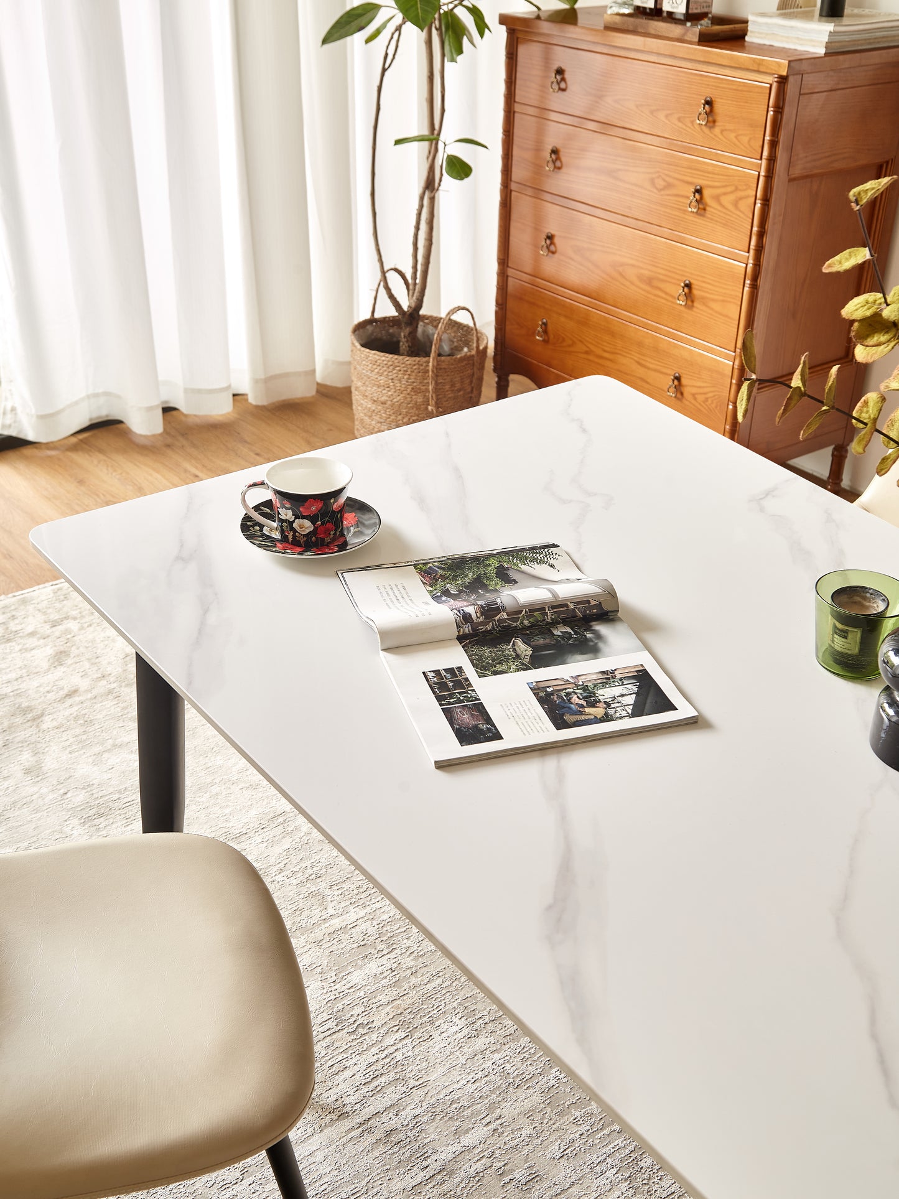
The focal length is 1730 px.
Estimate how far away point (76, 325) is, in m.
3.620
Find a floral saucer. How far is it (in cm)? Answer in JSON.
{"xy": [351, 523], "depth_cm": 194.1}
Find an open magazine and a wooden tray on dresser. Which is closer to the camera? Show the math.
Open magazine: at (509, 651), depth ≈ 176.4 cm
Wooden tray on dresser: at (680, 27), depth ≈ 312.7 cm
Comparison: 176.4 < 312.7
Closer: open magazine
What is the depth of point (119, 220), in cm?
351.2
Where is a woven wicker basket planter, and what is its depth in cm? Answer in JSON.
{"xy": [415, 377], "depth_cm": 350.6}
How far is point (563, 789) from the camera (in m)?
1.584
